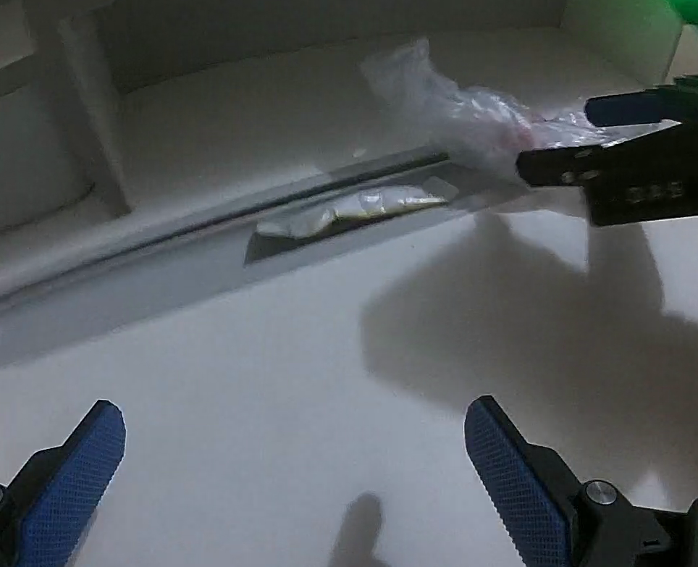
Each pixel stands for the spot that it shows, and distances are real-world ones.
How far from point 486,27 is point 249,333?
400mm

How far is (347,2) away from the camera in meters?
0.320

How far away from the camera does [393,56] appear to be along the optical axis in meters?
0.210

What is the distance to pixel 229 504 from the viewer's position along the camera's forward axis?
144 mm

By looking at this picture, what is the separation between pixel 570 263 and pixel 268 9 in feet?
0.921

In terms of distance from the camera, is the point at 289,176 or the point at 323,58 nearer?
the point at 289,176

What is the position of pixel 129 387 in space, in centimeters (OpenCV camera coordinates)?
(-9.0, 4.4, 16.6)

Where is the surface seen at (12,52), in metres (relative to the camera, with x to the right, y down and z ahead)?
(-0.148, -0.107, 0.138)

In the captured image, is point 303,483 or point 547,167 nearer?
point 303,483

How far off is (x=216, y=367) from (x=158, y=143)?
162 millimetres

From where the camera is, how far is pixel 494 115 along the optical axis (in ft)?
0.716

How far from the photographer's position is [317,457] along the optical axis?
6.17 inches

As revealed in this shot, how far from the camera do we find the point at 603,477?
154 mm

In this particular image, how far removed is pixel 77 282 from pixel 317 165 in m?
0.144

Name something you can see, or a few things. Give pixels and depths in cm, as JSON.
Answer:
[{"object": "white desk", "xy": [289, 361], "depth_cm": 17.9}]

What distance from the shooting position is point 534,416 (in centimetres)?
16.9

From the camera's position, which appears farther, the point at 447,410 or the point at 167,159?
the point at 167,159

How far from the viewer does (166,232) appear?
21.2cm
